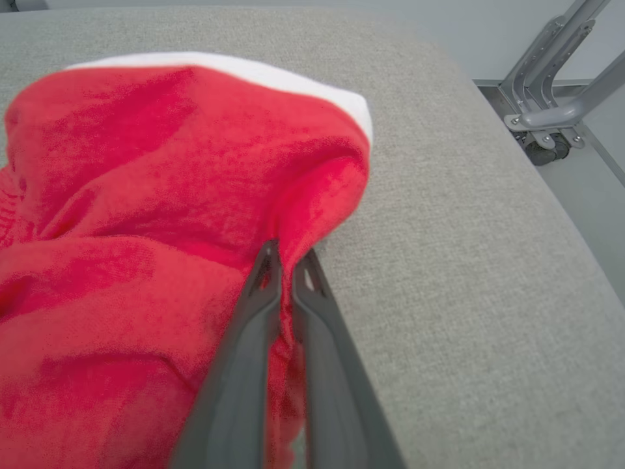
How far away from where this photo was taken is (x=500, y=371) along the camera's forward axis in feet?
0.420

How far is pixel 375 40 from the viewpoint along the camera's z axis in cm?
22.3

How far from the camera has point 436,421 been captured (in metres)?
0.116

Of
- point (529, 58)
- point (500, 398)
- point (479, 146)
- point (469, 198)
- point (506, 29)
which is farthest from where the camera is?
point (529, 58)

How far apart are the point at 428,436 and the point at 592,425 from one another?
0.071 meters

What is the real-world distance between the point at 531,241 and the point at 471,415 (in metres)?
0.089

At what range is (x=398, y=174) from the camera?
0.534ft

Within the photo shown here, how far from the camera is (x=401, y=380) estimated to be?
11.9 cm

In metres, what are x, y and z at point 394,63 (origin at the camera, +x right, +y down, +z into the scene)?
(0.054, -0.114, 0.212)

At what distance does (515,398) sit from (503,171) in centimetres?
11.5

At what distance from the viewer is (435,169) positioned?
169 mm

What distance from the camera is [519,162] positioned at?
0.186 m

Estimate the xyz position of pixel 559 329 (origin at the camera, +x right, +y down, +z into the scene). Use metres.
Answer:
(0.107, 0.041, 0.141)

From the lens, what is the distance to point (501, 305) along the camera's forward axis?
0.462 feet

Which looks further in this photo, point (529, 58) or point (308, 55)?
point (529, 58)

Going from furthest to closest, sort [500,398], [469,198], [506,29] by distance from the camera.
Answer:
[506,29] > [469,198] > [500,398]

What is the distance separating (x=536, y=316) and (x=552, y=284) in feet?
0.065

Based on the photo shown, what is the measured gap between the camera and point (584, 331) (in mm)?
143

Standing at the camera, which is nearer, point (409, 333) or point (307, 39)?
point (409, 333)

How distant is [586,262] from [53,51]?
0.306 m

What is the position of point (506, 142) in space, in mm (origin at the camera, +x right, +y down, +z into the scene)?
(114, -55, 192)

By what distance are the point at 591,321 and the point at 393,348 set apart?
0.318 feet
